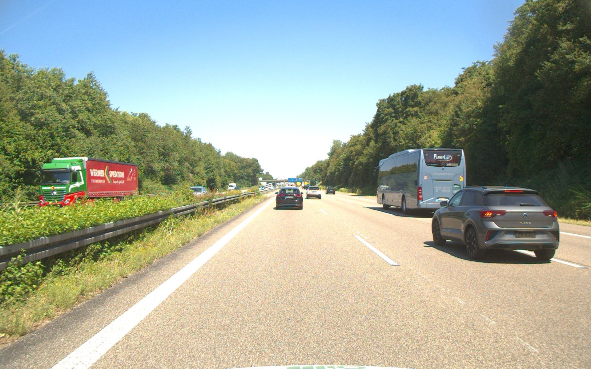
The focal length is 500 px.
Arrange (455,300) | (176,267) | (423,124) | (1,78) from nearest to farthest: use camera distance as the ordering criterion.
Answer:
1. (455,300)
2. (176,267)
3. (1,78)
4. (423,124)

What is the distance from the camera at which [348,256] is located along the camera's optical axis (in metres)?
10.9

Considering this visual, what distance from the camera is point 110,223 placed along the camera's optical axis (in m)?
9.96

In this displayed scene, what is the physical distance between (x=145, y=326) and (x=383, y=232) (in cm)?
1209

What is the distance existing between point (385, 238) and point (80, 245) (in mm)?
8953

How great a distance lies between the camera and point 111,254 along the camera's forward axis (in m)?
9.85

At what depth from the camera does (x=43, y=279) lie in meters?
7.06

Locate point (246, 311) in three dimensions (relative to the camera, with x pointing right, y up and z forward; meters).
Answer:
(-0.67, -1.52, 6.09)

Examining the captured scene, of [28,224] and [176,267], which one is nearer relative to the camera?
[28,224]

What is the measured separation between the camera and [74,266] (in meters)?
8.29

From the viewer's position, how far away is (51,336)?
4.96 meters

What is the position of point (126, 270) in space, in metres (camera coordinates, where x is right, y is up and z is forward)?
(-2.92, -1.43, 8.35)

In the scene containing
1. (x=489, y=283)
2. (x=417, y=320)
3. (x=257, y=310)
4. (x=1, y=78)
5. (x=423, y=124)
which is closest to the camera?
(x=417, y=320)

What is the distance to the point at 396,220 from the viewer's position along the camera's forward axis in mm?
22766

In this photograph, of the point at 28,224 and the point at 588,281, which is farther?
the point at 588,281

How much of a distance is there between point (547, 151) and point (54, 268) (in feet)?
119

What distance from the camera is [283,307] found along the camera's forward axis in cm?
634

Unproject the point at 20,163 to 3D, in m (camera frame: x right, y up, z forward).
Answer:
(-27.48, 1.66, 48.85)

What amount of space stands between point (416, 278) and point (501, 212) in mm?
2268

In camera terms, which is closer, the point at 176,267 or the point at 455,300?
the point at 455,300

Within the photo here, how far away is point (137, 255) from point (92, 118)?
71792mm

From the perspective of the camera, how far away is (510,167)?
40242mm

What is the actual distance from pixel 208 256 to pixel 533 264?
6722mm
